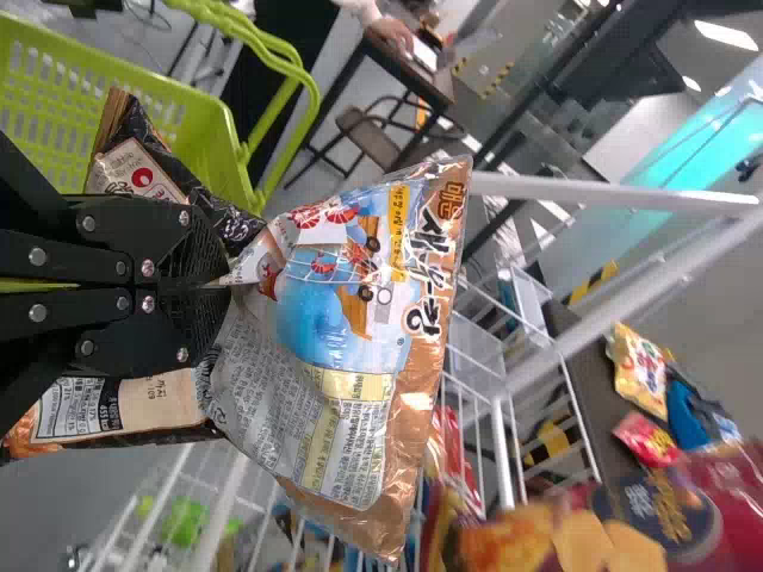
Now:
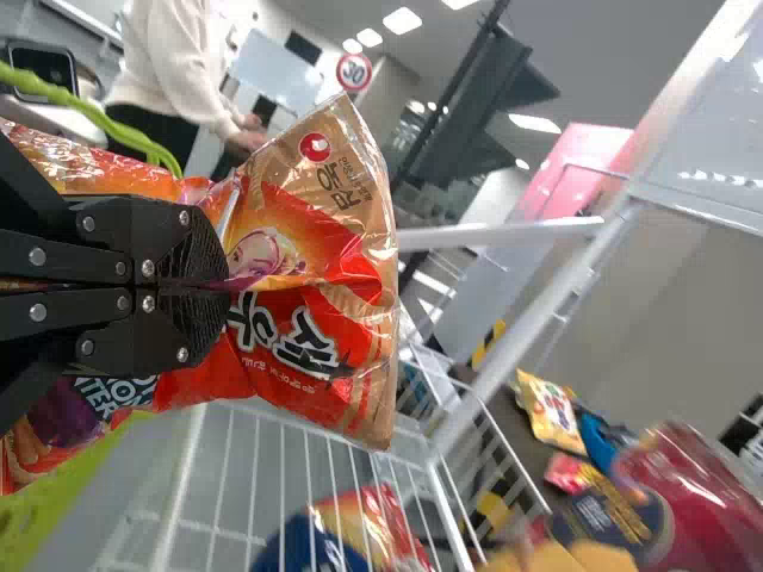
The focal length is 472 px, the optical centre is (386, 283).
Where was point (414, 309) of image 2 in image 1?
[524, 230]
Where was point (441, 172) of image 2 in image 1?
[591, 86]
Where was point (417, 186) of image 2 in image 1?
[558, 101]
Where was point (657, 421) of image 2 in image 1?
[762, 407]
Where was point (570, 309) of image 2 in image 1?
[697, 273]
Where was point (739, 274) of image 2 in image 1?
out of view
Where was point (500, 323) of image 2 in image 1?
[612, 265]
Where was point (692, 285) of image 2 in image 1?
out of view
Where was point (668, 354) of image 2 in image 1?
out of view
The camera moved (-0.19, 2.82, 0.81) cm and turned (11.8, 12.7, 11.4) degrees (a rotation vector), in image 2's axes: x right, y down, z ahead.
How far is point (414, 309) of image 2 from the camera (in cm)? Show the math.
Same point in image 1: (524, 230)
Lens distortion: small
Corrected for the turn = (524, 230) rotated by (-11.8, -12.7, -11.4) degrees = (412, 312)
Disparity in y = 312 - 309 = 3 px, too small to triangulate
Depth by eye ~ 447.8 cm
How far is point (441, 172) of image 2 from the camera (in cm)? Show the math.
Same point in image 1: (591, 86)
Lens distortion: small
Corrected for the turn = (591, 86) rotated by (-11.8, -12.7, -11.4) degrees = (439, 178)
Disparity in y = 178 - 172 = 6 px, too small to triangulate
Depth by eye ~ 207.6 cm
